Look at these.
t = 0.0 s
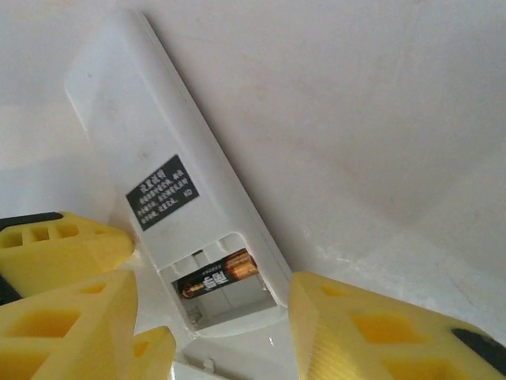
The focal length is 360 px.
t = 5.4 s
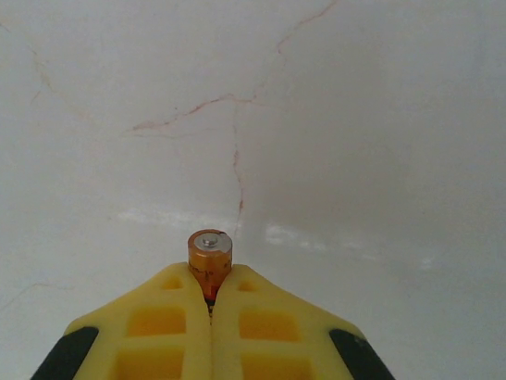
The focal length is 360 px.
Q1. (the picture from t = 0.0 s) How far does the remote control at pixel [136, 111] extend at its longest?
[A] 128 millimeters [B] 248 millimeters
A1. A

